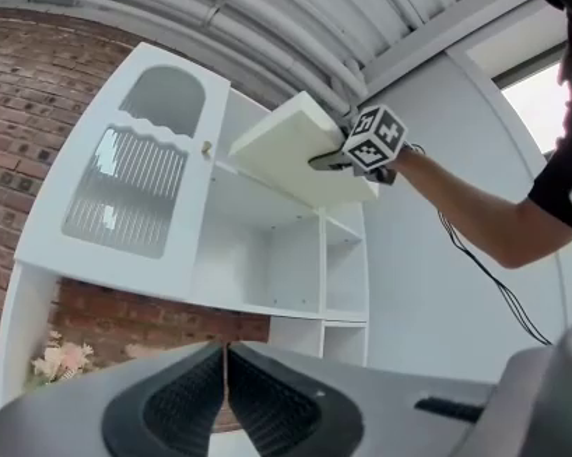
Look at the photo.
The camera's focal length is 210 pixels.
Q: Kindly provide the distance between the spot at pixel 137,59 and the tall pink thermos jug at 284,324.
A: not in view
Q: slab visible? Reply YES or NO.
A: YES
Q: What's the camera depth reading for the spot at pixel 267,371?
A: 74 millimetres
